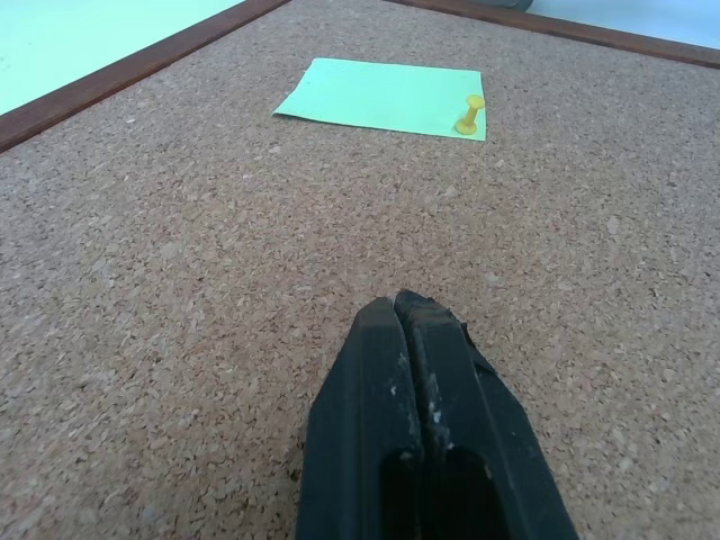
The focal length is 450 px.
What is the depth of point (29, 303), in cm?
10.6
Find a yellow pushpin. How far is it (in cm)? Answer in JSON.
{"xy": [470, 114], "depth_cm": 15.9}
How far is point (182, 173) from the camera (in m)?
0.140
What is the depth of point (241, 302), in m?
0.108
